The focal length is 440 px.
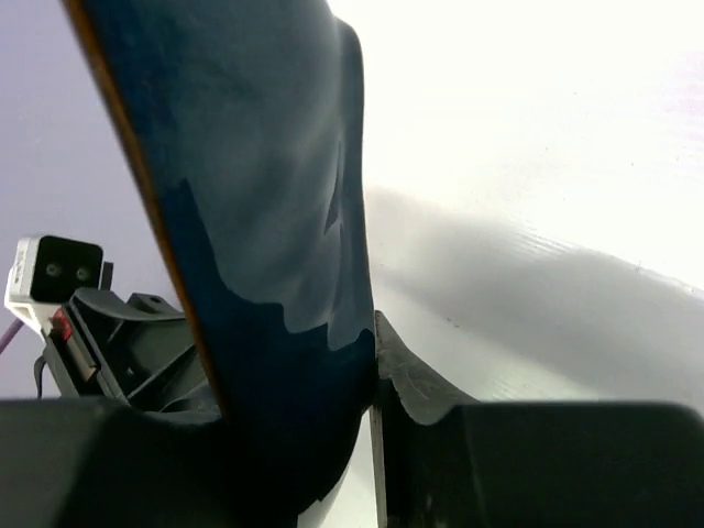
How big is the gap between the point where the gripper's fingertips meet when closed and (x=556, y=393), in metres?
0.134

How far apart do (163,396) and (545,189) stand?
0.749 ft

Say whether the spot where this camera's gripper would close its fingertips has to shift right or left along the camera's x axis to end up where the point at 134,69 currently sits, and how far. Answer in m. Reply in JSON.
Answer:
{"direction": "left", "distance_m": 0.020}

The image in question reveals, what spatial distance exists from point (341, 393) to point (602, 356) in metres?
0.157

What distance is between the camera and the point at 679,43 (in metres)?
0.205

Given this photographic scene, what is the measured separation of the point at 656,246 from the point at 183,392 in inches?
9.16

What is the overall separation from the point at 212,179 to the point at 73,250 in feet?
0.870

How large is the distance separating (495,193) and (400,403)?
0.701 ft

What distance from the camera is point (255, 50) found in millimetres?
64

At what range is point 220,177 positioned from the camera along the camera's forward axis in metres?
0.063

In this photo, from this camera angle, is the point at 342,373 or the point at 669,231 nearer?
the point at 342,373

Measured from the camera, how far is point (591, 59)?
0.766 feet

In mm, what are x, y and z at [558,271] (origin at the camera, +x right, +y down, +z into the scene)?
(107, 2, 227)

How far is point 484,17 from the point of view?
29.1 cm

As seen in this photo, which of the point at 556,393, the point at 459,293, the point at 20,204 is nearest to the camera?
the point at 556,393

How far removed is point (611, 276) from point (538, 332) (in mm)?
45

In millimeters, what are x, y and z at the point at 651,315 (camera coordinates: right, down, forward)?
(134, 22, 194)

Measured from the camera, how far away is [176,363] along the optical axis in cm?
21.4

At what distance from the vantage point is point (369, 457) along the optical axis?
0.972 ft

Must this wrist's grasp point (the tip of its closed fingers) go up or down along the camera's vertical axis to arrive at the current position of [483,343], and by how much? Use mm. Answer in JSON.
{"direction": "down", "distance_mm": 25}

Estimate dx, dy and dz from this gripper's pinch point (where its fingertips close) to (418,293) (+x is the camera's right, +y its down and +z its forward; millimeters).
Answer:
(48, -2, 142)

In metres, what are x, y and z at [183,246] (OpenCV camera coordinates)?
(-0.024, -0.003, 0.060)

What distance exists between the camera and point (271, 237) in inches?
2.95

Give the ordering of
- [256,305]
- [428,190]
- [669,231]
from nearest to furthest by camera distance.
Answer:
[256,305], [669,231], [428,190]

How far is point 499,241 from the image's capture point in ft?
0.835

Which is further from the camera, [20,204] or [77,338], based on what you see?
[20,204]

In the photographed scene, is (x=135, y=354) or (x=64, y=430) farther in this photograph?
(x=135, y=354)
